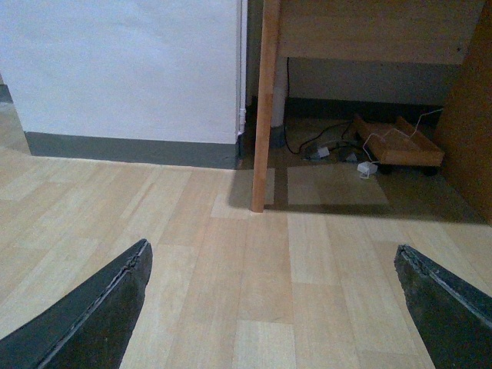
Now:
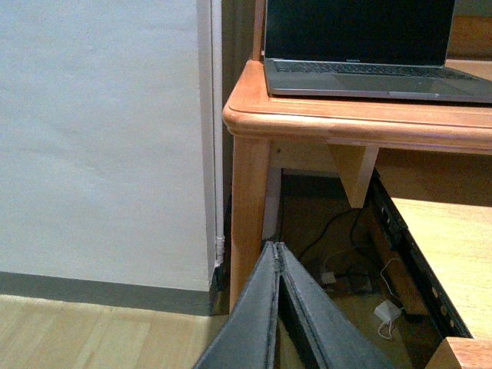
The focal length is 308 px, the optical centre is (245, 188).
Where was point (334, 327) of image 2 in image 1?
on the gripper
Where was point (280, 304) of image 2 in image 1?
on the gripper
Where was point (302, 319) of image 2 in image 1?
on the gripper
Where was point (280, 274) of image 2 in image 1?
on the gripper
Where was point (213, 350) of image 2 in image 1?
on the gripper
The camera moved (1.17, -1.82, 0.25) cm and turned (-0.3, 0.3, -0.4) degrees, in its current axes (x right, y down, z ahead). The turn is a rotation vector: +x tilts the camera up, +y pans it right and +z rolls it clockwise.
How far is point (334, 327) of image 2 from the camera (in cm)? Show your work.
Same point in image 1: it moves with the camera, so can't triangulate
Depth by eye: about 6.5 cm
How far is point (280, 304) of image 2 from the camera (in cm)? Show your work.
Same point in image 1: it moves with the camera, so can't triangulate
Depth by eye: about 8.3 cm
